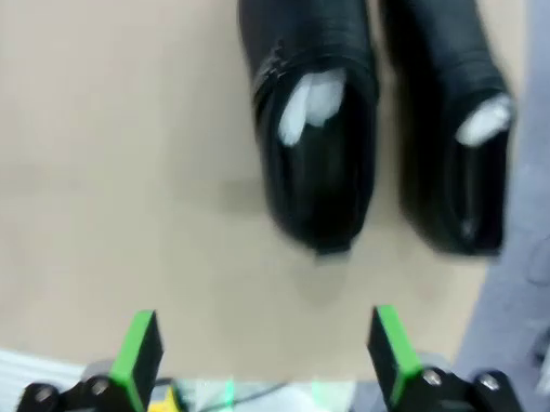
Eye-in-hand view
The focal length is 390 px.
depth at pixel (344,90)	21 cm
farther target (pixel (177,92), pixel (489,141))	pixel (177,92)
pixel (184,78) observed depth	29 cm
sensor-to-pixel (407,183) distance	32 cm
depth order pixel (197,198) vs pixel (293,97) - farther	pixel (197,198)
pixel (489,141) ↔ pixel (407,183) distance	9 cm
